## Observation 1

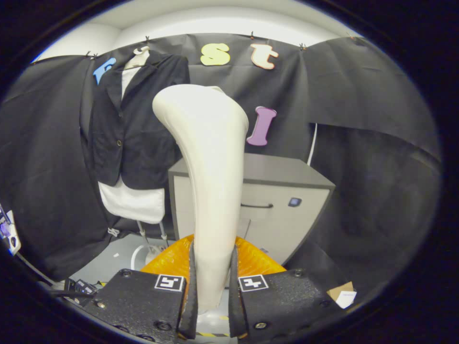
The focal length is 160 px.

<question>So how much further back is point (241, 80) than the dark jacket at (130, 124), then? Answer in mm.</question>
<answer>Roughly 377 mm.</answer>
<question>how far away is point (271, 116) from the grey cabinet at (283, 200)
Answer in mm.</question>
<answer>Roughly 723 mm.</answer>
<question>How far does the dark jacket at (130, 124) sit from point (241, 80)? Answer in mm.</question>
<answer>Roughly 732 mm.</answer>
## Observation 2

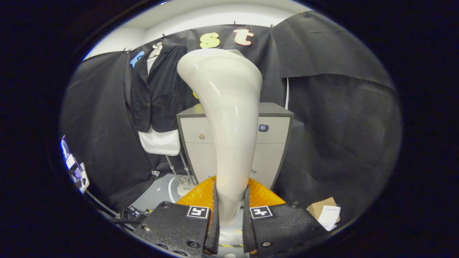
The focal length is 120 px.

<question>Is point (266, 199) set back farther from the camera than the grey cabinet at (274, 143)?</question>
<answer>Nope.</answer>
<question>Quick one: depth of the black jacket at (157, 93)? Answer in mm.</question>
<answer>Roughly 524 mm.</answer>
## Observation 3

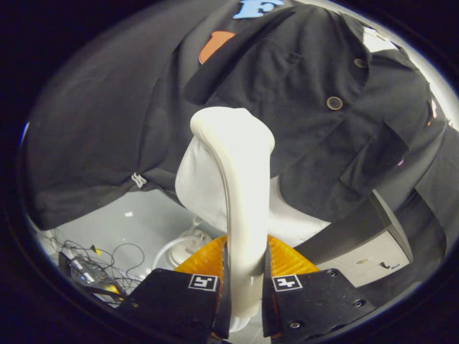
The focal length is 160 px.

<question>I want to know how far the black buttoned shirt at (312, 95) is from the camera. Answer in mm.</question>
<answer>Roughly 183 mm.</answer>
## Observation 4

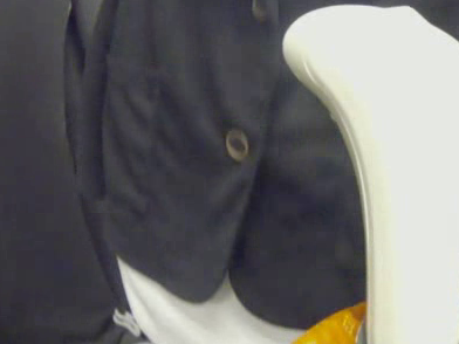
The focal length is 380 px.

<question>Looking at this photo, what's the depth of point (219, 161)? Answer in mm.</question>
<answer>Roughly 323 mm.</answer>
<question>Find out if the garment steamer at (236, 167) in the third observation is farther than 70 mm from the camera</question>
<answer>Yep.</answer>
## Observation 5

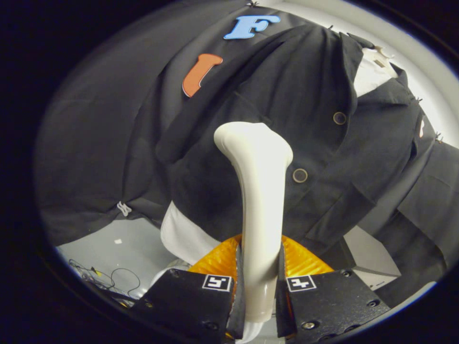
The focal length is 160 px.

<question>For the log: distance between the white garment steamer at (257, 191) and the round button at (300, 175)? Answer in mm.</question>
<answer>Roughly 127 mm.</answer>
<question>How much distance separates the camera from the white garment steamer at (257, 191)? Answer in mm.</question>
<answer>Roughly 117 mm.</answer>
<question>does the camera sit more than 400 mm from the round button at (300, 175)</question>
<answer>Nope.</answer>
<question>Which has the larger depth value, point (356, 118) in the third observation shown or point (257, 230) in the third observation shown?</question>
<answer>Point (356, 118) in the third observation shown.</answer>
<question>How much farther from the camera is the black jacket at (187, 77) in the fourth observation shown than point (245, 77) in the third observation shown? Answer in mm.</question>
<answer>117 mm.</answer>
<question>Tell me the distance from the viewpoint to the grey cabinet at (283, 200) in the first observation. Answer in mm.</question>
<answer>Roughly 468 mm.</answer>
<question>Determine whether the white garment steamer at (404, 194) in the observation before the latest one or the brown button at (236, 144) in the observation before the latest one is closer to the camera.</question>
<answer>The white garment steamer.</answer>
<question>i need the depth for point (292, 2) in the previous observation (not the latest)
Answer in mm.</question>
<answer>Roughly 264 mm.</answer>
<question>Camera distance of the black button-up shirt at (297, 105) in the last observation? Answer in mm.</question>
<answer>Roughly 195 mm.</answer>
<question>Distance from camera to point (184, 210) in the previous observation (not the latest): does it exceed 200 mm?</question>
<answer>Yep.</answer>
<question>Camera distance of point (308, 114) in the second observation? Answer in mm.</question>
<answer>Roughly 772 mm.</answer>
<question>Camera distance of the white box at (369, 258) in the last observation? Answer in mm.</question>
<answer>Roughly 227 mm.</answer>
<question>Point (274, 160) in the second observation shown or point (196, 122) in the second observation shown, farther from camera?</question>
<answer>Point (274, 160) in the second observation shown.</answer>
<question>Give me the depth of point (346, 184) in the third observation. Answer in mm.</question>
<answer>Roughly 219 mm.</answer>
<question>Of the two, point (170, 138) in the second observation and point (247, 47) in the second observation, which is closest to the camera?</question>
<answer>Point (170, 138) in the second observation.</answer>
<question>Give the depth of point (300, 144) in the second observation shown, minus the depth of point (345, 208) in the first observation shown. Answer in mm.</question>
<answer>227 mm.</answer>
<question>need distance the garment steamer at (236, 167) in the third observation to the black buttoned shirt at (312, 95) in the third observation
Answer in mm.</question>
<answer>Roughly 182 mm.</answer>
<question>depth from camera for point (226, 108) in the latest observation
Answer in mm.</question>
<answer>Roughly 222 mm.</answer>
